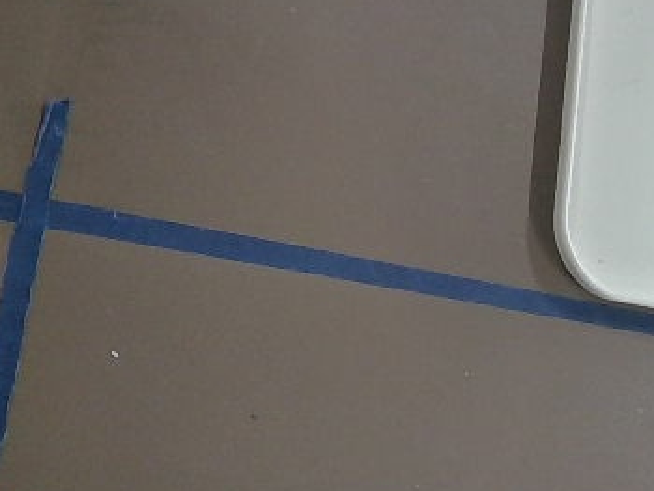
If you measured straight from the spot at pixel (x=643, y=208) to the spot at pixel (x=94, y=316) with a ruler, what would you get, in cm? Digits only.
23.9
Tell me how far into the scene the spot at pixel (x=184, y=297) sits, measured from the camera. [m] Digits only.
0.316
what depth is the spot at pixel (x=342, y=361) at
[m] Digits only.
0.332
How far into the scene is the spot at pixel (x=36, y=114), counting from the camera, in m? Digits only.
0.307
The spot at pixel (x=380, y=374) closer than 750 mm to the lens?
yes
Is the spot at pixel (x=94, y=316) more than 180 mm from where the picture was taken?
yes
